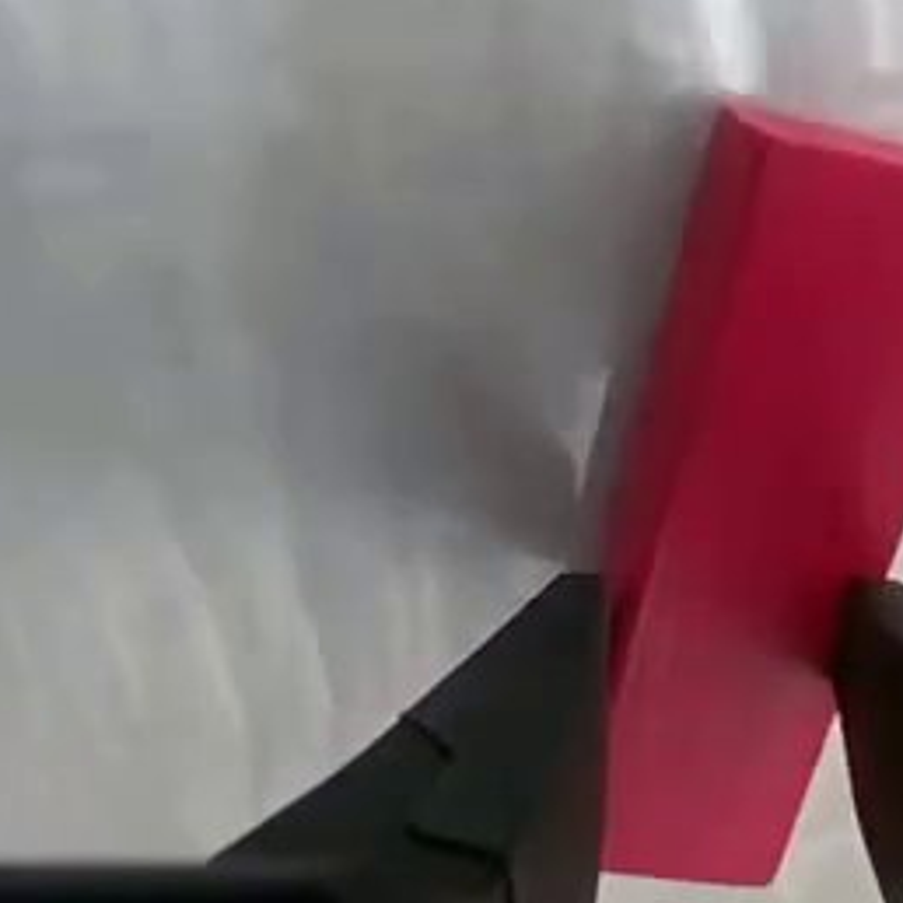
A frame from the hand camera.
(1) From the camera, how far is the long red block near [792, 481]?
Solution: 95mm
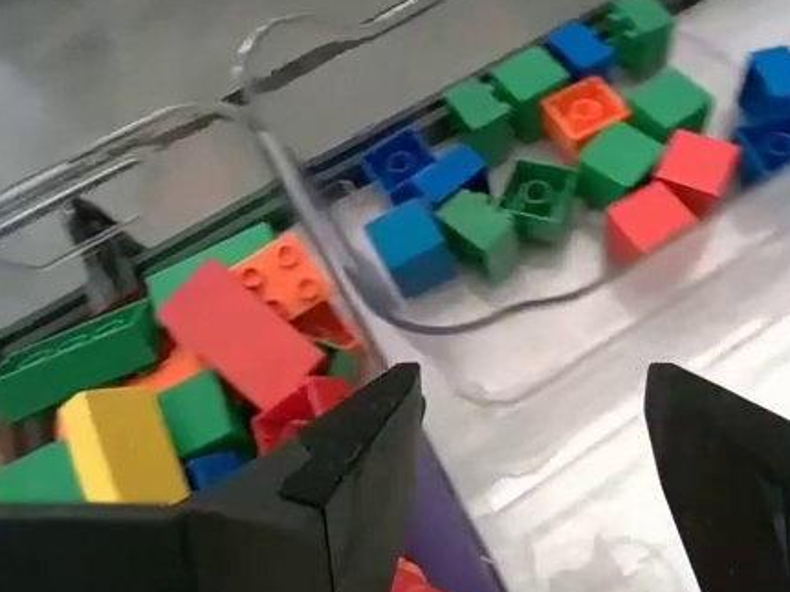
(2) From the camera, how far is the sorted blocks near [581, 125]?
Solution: 301mm
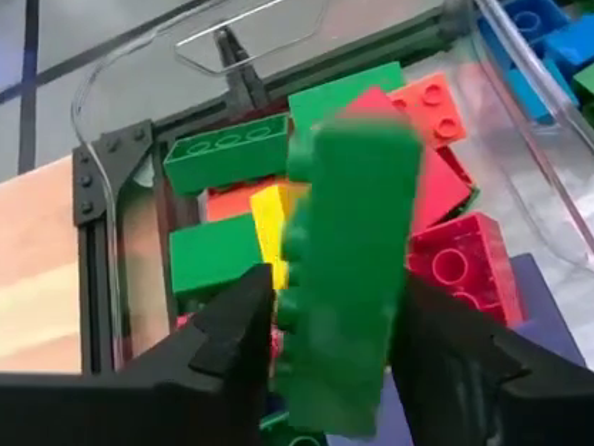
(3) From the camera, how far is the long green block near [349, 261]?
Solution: 80mm
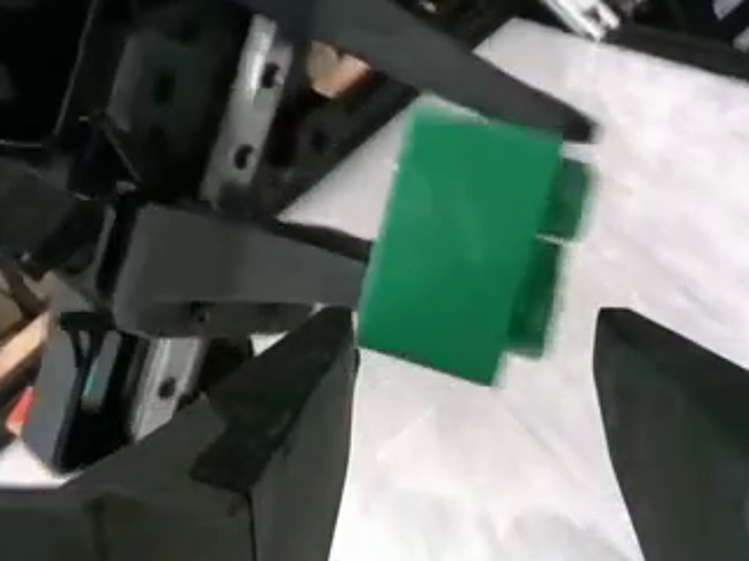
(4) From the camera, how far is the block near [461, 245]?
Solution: 99mm
